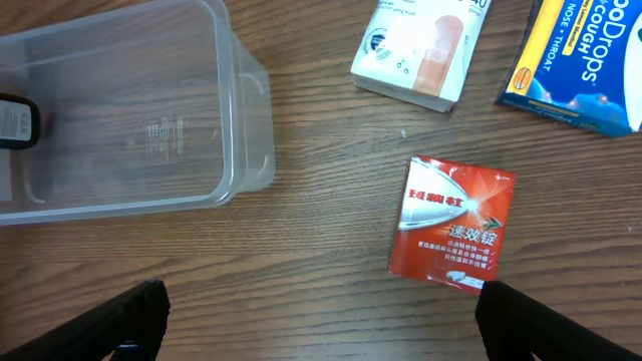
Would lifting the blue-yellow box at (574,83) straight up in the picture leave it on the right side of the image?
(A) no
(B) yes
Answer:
(B)
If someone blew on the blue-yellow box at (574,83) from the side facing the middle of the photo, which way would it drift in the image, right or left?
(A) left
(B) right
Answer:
(B)
